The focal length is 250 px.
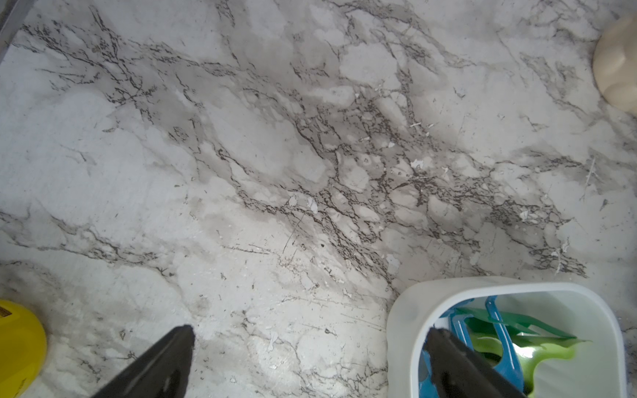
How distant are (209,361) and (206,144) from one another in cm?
16.9

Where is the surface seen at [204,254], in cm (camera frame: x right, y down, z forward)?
(-9.5, 4.3, 20.1)

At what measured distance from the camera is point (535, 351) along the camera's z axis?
20.1cm

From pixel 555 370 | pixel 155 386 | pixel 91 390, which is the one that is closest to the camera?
pixel 155 386

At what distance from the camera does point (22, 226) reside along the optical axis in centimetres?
17.9

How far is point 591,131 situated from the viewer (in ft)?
0.89

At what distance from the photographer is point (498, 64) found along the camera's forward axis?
0.25 meters

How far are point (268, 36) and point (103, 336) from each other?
0.27m

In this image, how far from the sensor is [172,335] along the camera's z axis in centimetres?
8.6

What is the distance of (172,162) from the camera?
0.20 m

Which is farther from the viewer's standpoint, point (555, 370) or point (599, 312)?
point (555, 370)

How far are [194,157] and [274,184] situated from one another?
6.9cm

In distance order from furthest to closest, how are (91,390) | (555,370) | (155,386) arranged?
(555,370), (91,390), (155,386)

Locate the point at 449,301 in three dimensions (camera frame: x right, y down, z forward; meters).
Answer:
(0.087, 0.064, 0.168)

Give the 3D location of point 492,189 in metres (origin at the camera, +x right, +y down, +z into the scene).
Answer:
(0.170, -0.009, 0.249)

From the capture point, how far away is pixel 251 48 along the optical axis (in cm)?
21.2

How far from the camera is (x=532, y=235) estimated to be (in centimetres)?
25.5

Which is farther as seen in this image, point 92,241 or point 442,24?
point 442,24

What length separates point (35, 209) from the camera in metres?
0.18

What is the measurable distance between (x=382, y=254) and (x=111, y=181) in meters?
0.23

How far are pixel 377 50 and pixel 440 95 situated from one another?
0.07 metres

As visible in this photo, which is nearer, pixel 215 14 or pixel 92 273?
pixel 92 273

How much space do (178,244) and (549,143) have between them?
0.37m
